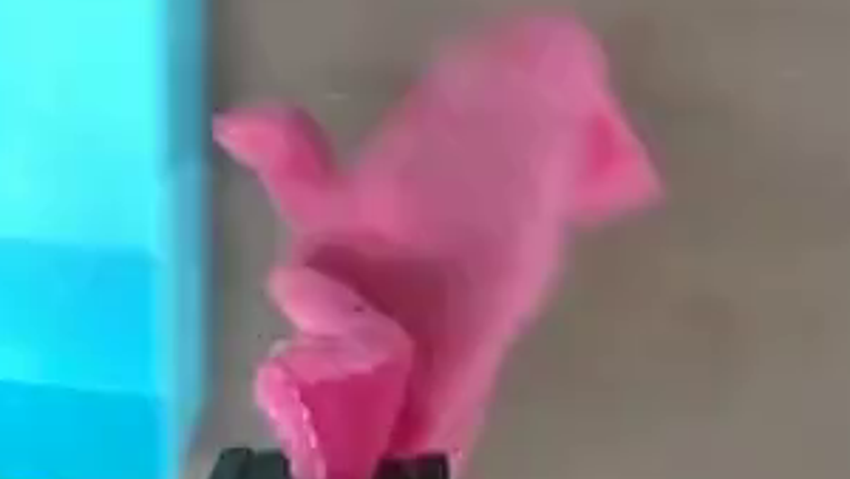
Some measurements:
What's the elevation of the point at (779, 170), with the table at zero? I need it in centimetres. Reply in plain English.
It's 0 centimeters up.
